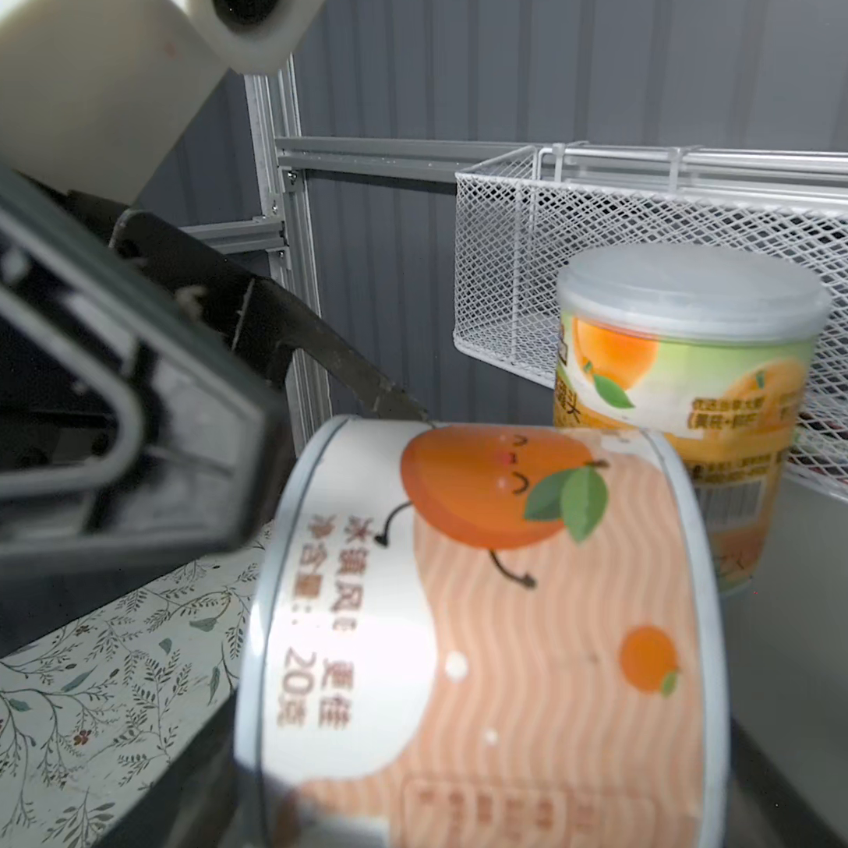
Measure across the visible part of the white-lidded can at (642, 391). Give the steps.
Real size ≈ 6.6 cm
Endpoints: (557, 368), (794, 433)
Size in pixels = √((794 − 557)² + (433 − 368)²) = 246 px
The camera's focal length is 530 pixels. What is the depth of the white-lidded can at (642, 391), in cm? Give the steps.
Depth = focal length × real size / size in pixels = 530 × 6.6 / 246 = 14.2 cm
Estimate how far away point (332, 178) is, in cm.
63.1
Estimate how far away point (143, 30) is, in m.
0.110
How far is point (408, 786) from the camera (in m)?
0.064
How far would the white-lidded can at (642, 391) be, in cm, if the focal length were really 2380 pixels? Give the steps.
Depth = focal length × real size / size in pixels = 2380 × 6.6 / 246 = 63.9 cm
